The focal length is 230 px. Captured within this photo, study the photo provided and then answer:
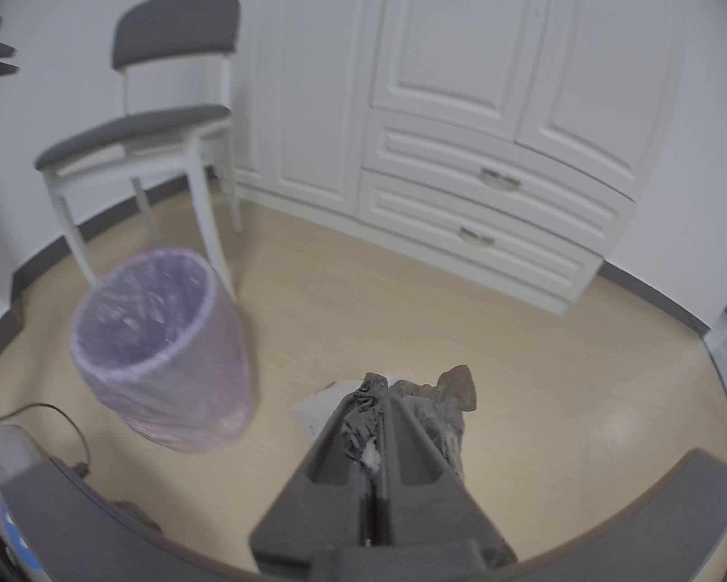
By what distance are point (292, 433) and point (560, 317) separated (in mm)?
878

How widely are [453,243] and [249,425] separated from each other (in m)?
0.705

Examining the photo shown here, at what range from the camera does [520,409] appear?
43.9cm

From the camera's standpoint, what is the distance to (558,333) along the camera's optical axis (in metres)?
0.618

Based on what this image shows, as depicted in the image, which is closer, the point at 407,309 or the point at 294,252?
the point at 407,309

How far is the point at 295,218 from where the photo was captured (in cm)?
92.4

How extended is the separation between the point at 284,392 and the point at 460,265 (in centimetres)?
63.4

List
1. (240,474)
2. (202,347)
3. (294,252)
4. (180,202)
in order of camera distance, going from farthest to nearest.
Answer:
(180,202), (294,252), (240,474), (202,347)

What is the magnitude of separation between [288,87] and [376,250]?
0.640 metres

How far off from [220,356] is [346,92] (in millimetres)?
715

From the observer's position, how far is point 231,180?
0.657 m

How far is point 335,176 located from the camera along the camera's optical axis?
0.730 metres

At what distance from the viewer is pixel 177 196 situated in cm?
98.5

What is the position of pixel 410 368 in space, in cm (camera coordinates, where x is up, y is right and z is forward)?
(-17.1, 10.3, 50.4)

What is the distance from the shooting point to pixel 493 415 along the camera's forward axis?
42.9cm

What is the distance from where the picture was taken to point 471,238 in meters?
0.657

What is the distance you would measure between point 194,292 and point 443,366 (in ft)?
1.690

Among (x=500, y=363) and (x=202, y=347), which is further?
(x=500, y=363)

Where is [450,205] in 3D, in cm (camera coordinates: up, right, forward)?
(24.4, 25.3, 62.4)

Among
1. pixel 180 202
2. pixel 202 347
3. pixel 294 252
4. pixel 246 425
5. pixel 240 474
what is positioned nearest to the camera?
pixel 202 347

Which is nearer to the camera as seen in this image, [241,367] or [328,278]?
[241,367]

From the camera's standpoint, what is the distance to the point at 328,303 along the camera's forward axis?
2.016 feet

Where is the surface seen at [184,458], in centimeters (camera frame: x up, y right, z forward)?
(-29.7, -31.1, 30.1)
